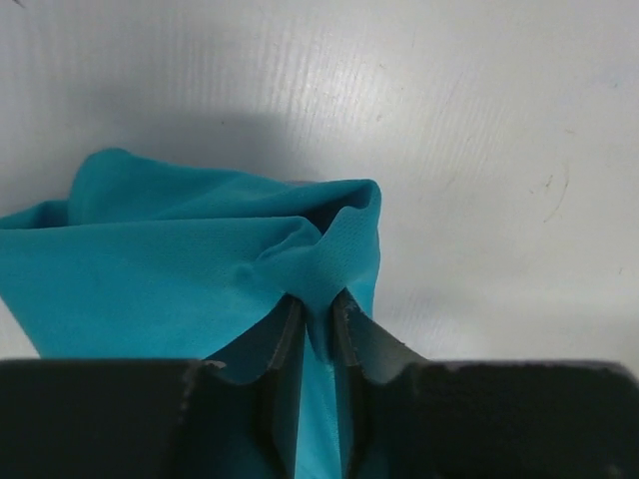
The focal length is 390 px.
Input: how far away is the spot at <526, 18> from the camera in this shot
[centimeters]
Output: 20.4cm
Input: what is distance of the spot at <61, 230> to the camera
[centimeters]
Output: 16.6cm
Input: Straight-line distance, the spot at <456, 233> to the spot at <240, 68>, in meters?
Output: 0.170m
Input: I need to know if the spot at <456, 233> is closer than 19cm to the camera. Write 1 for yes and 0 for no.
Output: 0
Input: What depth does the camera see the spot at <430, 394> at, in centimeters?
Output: 4.0cm
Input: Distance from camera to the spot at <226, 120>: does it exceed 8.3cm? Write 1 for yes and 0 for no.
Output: 1
